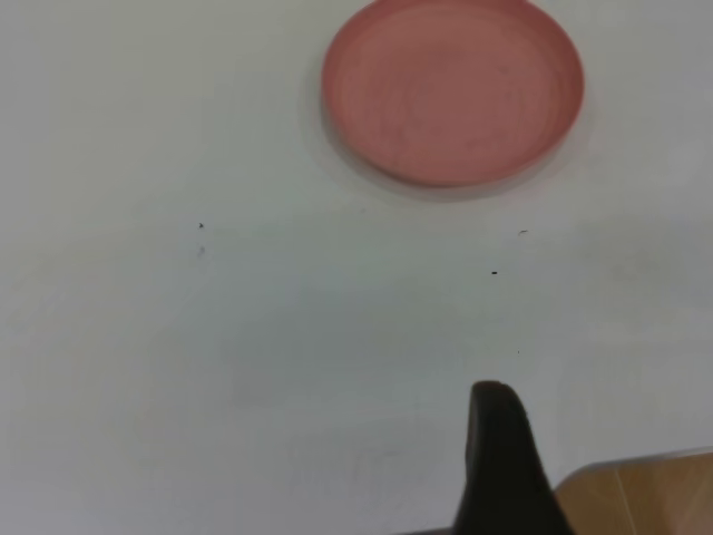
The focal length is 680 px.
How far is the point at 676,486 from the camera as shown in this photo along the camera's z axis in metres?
0.405

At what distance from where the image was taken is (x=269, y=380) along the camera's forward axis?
440 mm

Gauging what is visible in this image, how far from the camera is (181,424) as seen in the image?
1.410 feet

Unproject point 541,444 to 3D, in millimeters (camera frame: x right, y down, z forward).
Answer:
(108, 103, 418)

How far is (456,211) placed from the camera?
1.610ft

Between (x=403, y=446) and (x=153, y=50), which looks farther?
(x=153, y=50)

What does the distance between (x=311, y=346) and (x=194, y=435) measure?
9.1 cm

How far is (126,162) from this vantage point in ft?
1.701

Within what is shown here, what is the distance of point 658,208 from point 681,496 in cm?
19.7

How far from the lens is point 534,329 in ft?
1.475

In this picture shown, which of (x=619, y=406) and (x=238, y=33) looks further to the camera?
(x=238, y=33)

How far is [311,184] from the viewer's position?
505 millimetres

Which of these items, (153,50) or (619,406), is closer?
(619,406)

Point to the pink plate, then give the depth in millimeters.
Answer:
(451,89), 535 millimeters

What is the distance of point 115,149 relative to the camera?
524 mm

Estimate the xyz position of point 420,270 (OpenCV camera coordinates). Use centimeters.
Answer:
(3.9, -0.4, 47.1)

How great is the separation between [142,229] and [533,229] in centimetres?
27.9

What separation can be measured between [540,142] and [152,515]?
14.46 inches
